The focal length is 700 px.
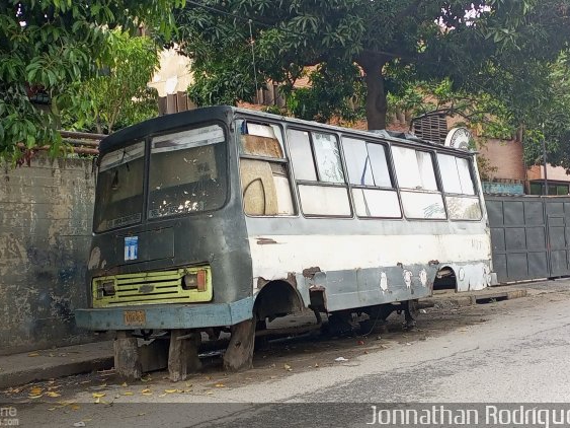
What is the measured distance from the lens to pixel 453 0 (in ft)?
39.1

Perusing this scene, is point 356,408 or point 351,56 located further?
point 351,56

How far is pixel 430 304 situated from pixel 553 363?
534cm

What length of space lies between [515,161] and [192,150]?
75.2 ft

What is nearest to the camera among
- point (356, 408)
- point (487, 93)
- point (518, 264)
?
point (356, 408)

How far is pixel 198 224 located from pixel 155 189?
0.82 m

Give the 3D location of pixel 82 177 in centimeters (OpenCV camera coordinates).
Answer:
(-306, -54, 1050)

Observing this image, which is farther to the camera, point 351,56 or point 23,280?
point 351,56

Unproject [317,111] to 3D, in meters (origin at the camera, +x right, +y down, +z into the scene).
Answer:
(0.69, -2.19, 14.88)

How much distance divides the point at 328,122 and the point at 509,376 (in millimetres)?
9712

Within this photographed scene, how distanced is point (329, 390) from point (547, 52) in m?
9.08

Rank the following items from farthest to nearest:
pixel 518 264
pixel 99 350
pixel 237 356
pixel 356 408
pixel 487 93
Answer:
1. pixel 518 264
2. pixel 487 93
3. pixel 99 350
4. pixel 237 356
5. pixel 356 408

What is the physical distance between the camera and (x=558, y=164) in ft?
91.6

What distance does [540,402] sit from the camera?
5.84 m

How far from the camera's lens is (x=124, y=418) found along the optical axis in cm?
594

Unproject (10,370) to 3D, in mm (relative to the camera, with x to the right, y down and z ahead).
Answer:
(-3213, 1832, 8110)

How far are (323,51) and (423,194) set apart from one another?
11.9 feet

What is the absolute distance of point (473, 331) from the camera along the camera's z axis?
10534 millimetres

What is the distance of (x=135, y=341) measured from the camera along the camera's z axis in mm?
7750

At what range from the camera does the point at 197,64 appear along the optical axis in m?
13.6

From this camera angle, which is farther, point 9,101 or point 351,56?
point 351,56

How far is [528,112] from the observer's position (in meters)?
14.1

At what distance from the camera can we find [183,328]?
707cm
